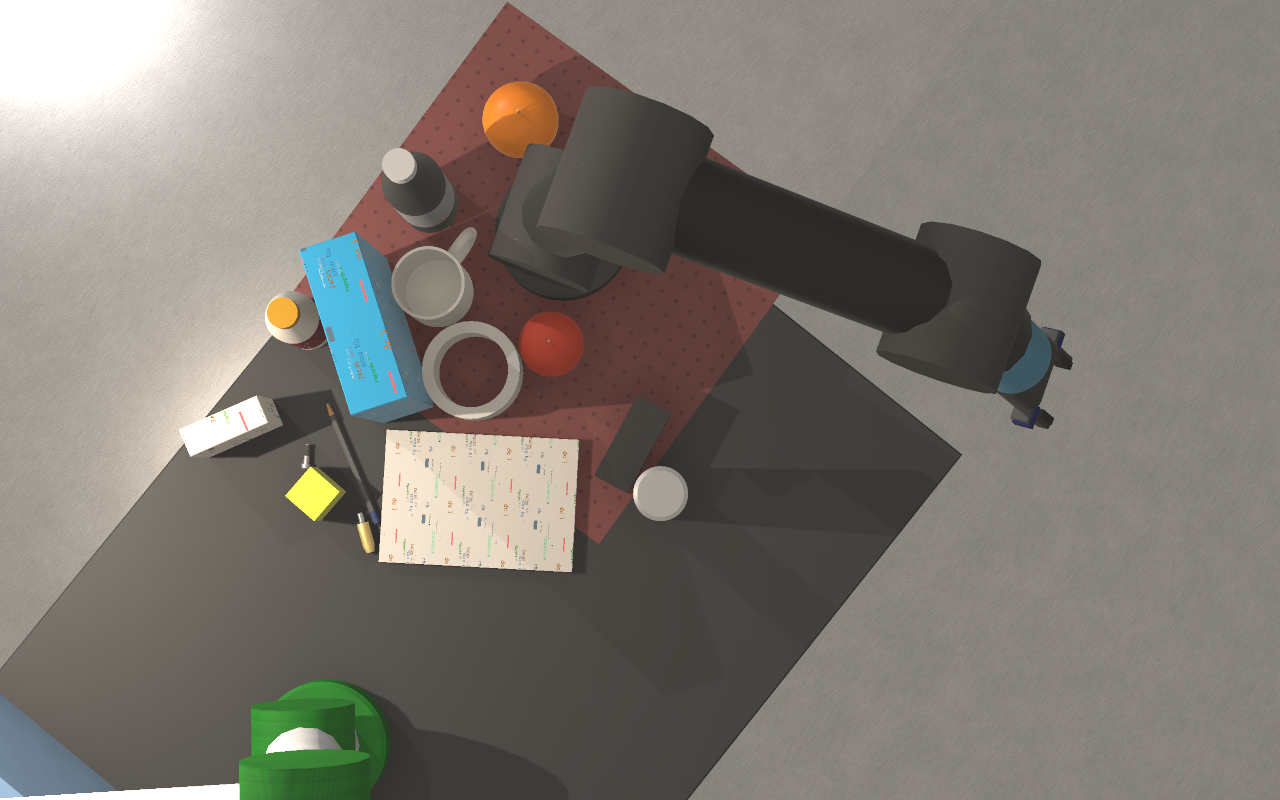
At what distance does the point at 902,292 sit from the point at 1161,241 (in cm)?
148.4

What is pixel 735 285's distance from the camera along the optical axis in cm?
185.2

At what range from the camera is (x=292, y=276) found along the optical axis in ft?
9.139

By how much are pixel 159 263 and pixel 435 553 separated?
116.3 cm

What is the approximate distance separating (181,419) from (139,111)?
492 mm

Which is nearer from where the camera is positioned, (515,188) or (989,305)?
(989,305)

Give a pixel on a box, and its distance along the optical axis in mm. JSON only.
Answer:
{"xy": [365, 329], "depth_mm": 1654}

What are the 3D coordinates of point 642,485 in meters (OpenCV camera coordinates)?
(0.002, 0.082, 1.709)

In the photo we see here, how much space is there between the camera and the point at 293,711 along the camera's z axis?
1.660 m

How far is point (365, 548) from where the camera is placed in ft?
6.009

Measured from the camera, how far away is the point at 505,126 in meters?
1.794

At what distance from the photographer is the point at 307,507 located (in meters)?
1.805

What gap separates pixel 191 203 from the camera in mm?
2793

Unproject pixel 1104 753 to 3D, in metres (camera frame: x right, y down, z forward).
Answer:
(0.717, 0.545, 2.737)

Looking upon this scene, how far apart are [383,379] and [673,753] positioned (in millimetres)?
503

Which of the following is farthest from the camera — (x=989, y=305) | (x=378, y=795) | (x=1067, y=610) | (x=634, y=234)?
(x=1067, y=610)

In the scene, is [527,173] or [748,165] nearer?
[527,173]

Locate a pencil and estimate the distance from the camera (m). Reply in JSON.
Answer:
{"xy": [353, 465], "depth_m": 1.840}

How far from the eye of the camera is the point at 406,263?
1795mm
